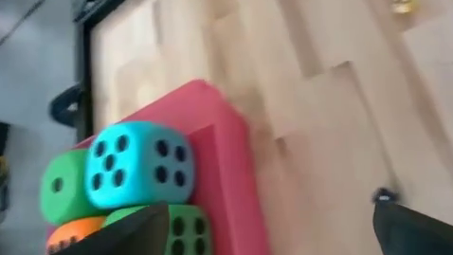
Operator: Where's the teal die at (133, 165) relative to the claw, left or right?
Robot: left
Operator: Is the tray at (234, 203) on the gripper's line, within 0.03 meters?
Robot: No
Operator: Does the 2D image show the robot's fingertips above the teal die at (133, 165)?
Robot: No
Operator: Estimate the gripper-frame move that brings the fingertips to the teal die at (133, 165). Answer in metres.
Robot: left: 0.110, then down: 0.044, then forward: 0.158
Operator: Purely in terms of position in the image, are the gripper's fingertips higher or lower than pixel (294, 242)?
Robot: Higher
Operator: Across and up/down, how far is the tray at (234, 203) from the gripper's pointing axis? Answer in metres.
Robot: left: 0.019, then down: 0.059
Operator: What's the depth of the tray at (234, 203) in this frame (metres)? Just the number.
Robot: 0.239
